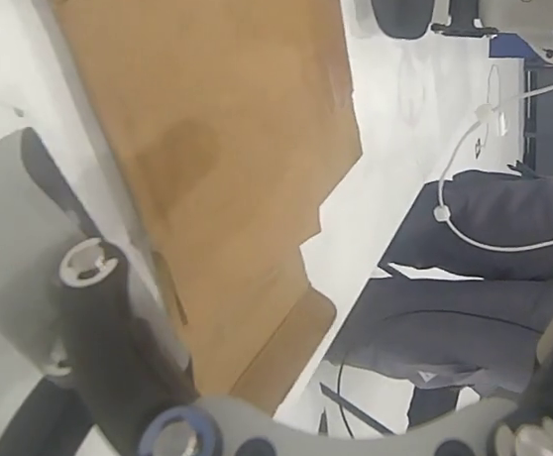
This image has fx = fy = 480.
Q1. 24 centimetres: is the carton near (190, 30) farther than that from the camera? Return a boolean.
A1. False

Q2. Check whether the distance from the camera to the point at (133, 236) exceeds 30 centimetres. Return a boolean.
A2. False

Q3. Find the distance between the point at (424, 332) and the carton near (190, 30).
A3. Close to 84.5 centimetres.

